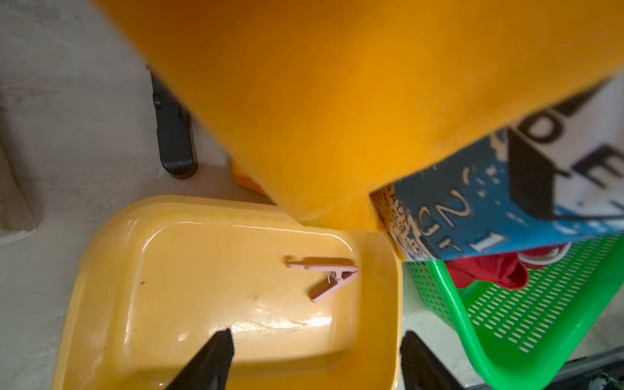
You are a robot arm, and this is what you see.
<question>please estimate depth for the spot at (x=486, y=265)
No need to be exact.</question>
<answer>21 centimetres</answer>
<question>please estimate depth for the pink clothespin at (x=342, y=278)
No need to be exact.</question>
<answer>26 centimetres</answer>
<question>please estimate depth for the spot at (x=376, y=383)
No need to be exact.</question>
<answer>22 centimetres</answer>
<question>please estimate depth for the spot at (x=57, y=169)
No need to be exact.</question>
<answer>21 centimetres</answer>
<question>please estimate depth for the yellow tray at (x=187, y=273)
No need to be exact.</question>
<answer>23 centimetres</answer>
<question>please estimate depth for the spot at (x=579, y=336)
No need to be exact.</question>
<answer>22 centimetres</answer>
